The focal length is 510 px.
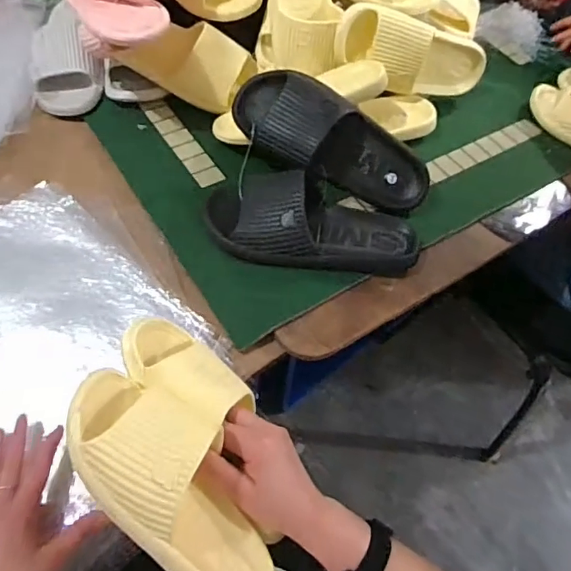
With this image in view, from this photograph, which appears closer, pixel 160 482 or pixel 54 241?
pixel 160 482

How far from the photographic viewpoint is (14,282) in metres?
0.614

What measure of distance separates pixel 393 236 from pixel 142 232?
331 millimetres

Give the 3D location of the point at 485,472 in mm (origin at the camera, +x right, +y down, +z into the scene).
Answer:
(509, 477, 1296)

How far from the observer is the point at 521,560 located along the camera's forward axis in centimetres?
120.4

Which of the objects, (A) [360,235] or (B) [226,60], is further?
(B) [226,60]

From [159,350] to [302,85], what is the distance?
1.276ft

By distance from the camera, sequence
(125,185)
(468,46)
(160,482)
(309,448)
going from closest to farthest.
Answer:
1. (160,482)
2. (125,185)
3. (468,46)
4. (309,448)

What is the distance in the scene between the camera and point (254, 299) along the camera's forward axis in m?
0.629

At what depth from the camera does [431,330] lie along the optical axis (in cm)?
130.0

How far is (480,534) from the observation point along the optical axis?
47.07 inches

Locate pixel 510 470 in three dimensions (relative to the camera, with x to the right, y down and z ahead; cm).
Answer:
(57.2, 47.1, 129.4)

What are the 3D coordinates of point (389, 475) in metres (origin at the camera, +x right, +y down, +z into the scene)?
(0.253, 0.463, 1.235)

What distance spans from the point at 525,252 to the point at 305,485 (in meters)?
0.688

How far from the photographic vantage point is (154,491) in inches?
15.06

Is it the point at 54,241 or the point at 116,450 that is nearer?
the point at 116,450

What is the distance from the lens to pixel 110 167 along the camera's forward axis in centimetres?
74.2

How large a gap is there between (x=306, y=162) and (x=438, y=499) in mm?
981

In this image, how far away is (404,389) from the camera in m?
1.305

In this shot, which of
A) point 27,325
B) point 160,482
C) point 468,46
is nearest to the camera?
point 160,482

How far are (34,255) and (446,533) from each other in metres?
1.076

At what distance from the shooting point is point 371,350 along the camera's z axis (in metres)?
1.275

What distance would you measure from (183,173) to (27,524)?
1.569ft
